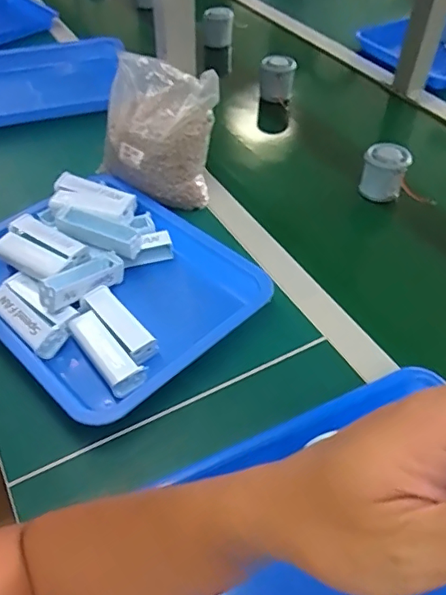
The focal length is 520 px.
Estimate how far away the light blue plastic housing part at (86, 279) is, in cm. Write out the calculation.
Edge pixels: (40, 299), (123, 261)
Physical size ~ 10.2 cm
Size in pixels = sqrt((123 - 40)**2 + (299 - 261)**2) = 91 px
Distance from the camera = focal length * physical size / size in pixels = 520 * 10.2 / 91 = 58.3 cm
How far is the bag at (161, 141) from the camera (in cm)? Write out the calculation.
Edge pixels: (167, 63), (153, 198)
Physical size ~ 18.1 cm
Size in pixels = sqrt((167 - 153)**2 + (198 - 63)**2) = 136 px
Distance from the camera = focal length * physical size / size in pixels = 520 * 18.1 / 136 = 69.2 cm
